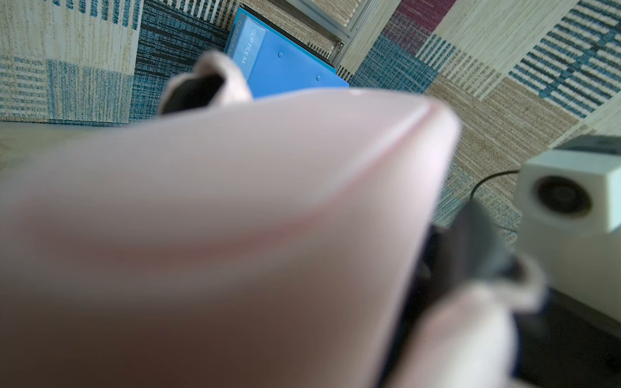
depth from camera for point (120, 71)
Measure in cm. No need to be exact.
42 centimetres.
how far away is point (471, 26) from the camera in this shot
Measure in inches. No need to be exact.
22 inches.
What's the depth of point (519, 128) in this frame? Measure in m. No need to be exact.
0.55 metres.
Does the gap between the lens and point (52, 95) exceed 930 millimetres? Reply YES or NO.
NO.
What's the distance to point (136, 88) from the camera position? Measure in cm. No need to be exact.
46 centimetres.
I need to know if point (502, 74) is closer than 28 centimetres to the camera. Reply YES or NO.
NO.
